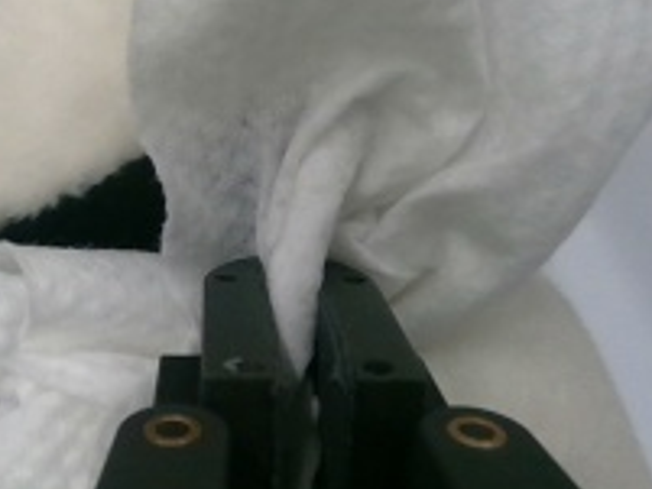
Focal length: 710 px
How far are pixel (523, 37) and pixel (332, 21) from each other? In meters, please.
0.024
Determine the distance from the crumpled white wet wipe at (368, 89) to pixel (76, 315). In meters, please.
0.055
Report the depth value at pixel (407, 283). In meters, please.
0.117
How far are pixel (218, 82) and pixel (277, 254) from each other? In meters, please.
0.026
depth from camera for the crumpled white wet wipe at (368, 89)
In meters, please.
0.095
